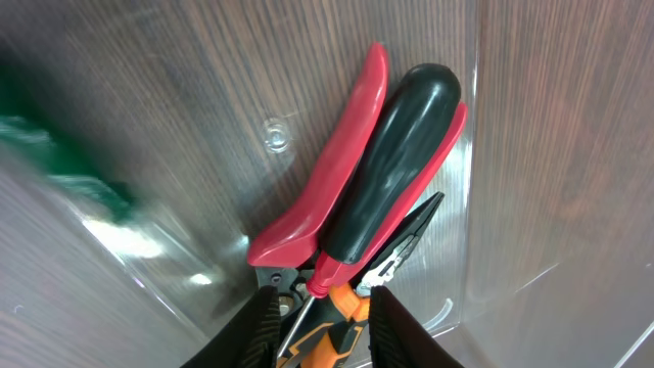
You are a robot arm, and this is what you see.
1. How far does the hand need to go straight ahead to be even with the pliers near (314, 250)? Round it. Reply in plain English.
0.03 metres in the pointing direction.
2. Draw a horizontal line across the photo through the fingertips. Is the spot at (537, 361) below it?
Yes.
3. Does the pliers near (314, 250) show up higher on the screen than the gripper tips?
Yes.
